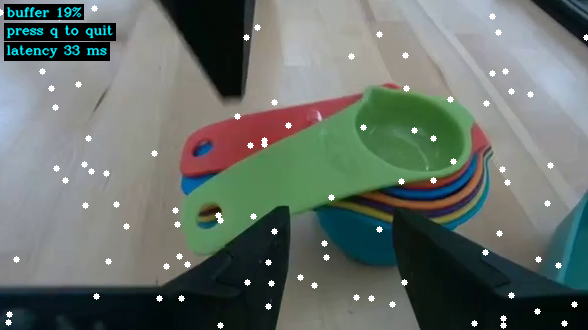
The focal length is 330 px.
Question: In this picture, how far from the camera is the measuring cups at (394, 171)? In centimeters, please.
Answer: 13.3 cm

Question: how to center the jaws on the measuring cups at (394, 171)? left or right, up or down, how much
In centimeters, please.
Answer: 2.3 cm right and 0.8 cm up

